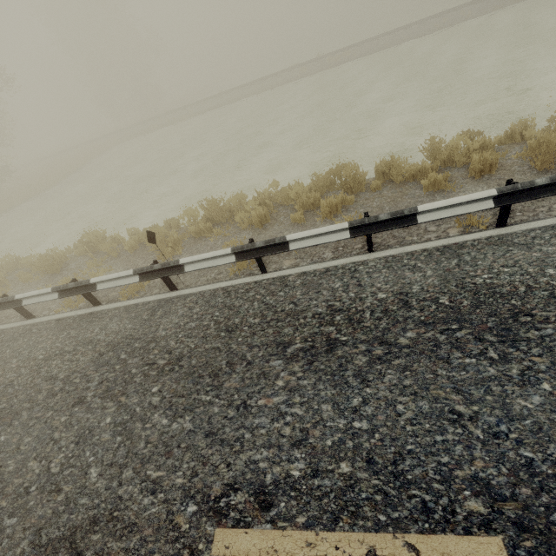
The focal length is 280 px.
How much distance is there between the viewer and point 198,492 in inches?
108

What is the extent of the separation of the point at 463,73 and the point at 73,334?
64.6 feet

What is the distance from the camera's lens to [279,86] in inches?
1111

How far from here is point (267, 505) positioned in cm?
250

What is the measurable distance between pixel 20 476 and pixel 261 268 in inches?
169

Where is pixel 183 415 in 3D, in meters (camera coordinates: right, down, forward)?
(-1.16, 1.69, 3.42)

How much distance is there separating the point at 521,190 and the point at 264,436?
4594 millimetres

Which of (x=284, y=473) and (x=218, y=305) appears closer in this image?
(x=284, y=473)

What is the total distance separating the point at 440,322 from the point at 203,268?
376 cm

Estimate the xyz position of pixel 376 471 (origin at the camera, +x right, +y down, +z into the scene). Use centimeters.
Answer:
(87, 170, 245)

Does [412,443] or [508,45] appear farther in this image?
[508,45]

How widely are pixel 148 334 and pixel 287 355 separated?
2655 mm

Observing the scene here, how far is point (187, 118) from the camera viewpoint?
30375 millimetres

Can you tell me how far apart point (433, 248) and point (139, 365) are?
16.3 feet

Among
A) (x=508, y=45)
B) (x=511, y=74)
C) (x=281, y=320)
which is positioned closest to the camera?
(x=281, y=320)

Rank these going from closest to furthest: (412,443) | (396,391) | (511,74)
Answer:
(412,443), (396,391), (511,74)

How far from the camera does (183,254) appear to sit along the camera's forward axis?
7125 mm

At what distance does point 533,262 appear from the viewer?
11.9ft

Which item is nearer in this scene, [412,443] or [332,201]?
[412,443]

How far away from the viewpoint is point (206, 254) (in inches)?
191

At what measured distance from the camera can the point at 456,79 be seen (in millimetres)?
13625

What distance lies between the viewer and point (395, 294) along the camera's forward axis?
3.91 meters
